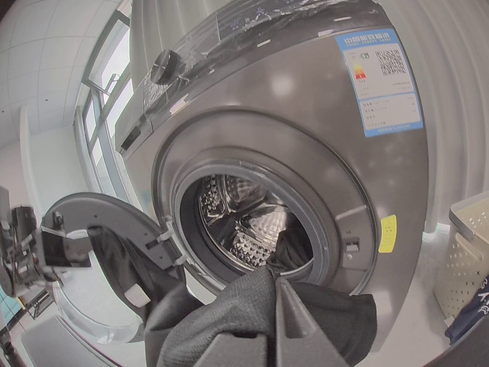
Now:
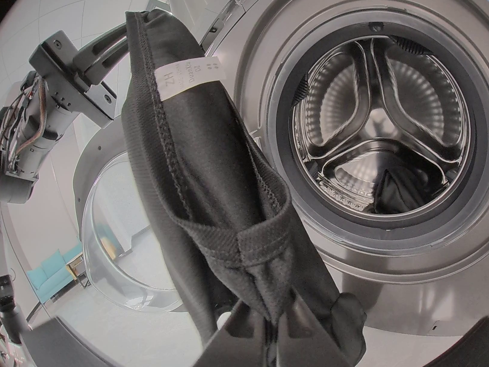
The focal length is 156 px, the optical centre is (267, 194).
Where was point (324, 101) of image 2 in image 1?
hidden
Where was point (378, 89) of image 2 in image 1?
hidden
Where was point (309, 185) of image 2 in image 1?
[213, 250]
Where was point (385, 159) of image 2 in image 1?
[287, 217]
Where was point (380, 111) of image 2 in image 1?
hidden
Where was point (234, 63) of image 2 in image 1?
[151, 165]
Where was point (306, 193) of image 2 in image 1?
[209, 257]
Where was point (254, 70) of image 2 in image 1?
[164, 175]
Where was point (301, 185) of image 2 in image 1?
[205, 252]
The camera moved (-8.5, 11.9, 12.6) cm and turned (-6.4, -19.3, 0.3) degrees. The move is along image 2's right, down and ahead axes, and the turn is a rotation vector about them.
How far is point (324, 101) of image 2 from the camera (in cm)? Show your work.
Same point in image 1: hidden, so can't triangulate
Depth by eye ≈ 42.1 cm
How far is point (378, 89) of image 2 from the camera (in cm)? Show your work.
Same point in image 1: hidden, so can't triangulate
Depth by eye ≈ 29.5 cm
